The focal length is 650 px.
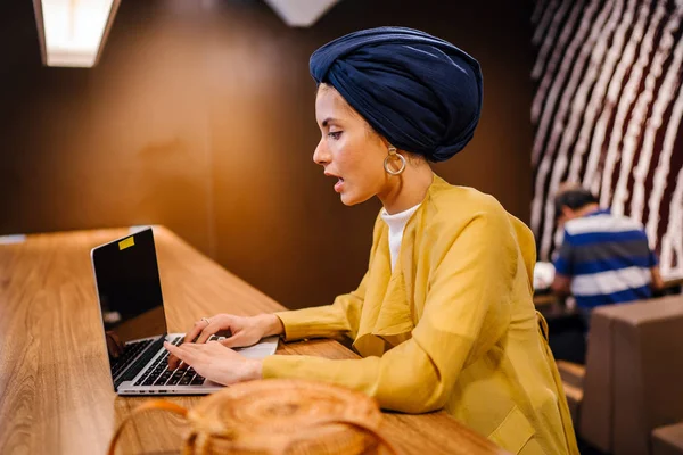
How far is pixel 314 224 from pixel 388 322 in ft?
10.3

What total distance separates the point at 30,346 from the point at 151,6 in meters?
2.86

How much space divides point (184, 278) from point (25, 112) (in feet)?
6.27

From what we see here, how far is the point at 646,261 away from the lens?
11.3 feet

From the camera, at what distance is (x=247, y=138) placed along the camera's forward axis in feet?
13.4

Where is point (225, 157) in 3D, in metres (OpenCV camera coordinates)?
(-0.72, -0.44, 4.05)

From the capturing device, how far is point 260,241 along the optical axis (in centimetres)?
421

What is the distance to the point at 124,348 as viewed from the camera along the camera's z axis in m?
1.19

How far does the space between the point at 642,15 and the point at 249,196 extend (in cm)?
276

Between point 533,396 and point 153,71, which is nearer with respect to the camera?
point 533,396

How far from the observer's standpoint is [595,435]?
2.89 meters

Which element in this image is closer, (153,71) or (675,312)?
(675,312)

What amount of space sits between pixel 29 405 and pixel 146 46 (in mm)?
3098

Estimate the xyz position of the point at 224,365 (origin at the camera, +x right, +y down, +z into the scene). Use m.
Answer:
(-0.19, 0.22, 1.04)

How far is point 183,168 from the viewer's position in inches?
156

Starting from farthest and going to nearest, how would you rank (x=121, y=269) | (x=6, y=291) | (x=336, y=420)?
(x=6, y=291)
(x=121, y=269)
(x=336, y=420)

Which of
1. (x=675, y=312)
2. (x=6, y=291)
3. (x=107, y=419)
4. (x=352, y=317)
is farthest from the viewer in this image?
(x=675, y=312)

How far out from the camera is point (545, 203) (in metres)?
4.94

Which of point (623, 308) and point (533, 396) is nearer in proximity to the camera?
point (533, 396)

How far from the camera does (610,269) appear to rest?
3.46 metres

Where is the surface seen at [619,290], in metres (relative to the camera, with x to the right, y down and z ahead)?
(1.49, 0.34, 3.49)

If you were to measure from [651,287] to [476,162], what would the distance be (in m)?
1.55

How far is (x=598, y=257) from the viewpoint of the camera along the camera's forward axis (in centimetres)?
345
